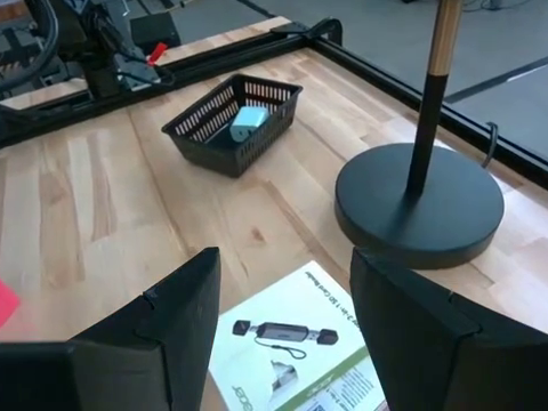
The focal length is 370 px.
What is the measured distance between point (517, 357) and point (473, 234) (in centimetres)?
30.2

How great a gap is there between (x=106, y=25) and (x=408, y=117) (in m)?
0.441

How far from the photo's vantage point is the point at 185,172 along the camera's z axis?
1.506ft

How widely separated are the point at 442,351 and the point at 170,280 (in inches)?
2.17

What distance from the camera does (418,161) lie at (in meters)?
0.336

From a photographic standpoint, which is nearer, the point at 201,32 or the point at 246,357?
the point at 246,357

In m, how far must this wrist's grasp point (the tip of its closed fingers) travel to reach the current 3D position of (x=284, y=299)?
0.185

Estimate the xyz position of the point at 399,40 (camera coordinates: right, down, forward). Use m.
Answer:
(0.903, -1.198, 2.720)

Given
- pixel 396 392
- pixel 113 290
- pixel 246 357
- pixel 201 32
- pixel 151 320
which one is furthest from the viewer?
pixel 201 32

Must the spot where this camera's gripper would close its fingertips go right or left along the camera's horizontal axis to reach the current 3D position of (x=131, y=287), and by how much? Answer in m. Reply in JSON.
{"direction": "left", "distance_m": 0.140}

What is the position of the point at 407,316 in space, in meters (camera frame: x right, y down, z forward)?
(0.027, 0.023, 0.078)

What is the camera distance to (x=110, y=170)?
479 mm

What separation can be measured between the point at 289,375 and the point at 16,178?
1.506ft

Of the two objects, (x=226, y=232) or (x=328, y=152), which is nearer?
(x=226, y=232)

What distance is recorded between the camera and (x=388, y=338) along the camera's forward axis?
86 mm

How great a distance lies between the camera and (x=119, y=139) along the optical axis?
1.742 feet

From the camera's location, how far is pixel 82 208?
432mm

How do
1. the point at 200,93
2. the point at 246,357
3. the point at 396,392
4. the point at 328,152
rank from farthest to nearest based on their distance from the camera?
the point at 200,93
the point at 328,152
the point at 246,357
the point at 396,392

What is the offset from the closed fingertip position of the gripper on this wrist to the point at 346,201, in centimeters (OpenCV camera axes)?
(6.3, -2.2, 25.1)

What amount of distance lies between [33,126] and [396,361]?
2.081 ft

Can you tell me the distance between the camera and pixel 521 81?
2167mm

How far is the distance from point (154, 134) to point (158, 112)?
6.1 cm

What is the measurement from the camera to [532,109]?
197.1 centimetres

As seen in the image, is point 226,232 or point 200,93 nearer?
point 226,232

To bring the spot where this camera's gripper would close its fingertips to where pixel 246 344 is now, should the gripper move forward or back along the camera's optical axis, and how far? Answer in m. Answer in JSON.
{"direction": "forward", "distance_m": 0.154}

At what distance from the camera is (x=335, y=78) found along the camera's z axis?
593 millimetres

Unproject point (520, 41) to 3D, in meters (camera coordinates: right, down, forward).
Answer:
(1.633, -1.090, 2.518)
